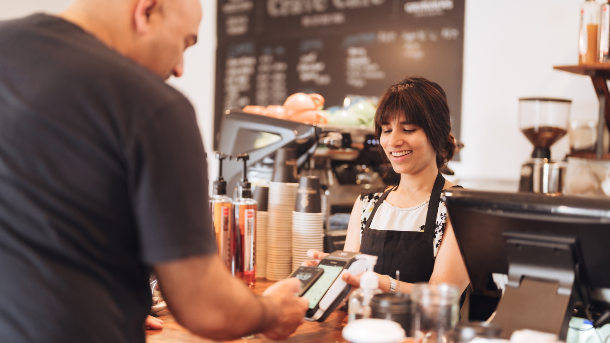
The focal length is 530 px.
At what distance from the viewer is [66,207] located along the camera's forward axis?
29.9 inches

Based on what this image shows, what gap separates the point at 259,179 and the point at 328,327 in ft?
3.76

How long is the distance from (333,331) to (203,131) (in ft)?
12.2

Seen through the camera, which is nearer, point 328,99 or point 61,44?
point 61,44

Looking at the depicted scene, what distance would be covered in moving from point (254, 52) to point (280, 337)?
12.3 feet

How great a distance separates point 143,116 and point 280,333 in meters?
0.50

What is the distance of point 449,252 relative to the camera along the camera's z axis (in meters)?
1.59

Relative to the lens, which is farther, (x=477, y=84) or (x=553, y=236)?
(x=477, y=84)

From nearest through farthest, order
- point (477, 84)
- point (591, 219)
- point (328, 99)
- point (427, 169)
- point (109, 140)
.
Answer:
point (109, 140) < point (591, 219) < point (427, 169) < point (477, 84) < point (328, 99)

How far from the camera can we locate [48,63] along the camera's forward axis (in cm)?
78

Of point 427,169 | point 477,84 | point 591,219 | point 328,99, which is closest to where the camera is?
point 591,219

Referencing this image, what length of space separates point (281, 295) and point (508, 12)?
9.59ft

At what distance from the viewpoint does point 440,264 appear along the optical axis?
1.60m

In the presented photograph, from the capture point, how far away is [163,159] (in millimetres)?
769

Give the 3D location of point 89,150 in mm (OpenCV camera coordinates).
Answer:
(-309, -30, 760)

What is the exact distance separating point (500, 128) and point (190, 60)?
2.85 m

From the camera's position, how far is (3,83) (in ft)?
2.58

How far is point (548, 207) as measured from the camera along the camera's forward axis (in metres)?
0.99

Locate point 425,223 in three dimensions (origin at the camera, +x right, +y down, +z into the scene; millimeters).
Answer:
(394, 171, 1739)

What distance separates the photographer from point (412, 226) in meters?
1.76

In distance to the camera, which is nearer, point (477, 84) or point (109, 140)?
point (109, 140)

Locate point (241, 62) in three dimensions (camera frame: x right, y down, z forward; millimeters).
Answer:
(-548, -939, 4578)

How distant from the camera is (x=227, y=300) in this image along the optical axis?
0.84 meters
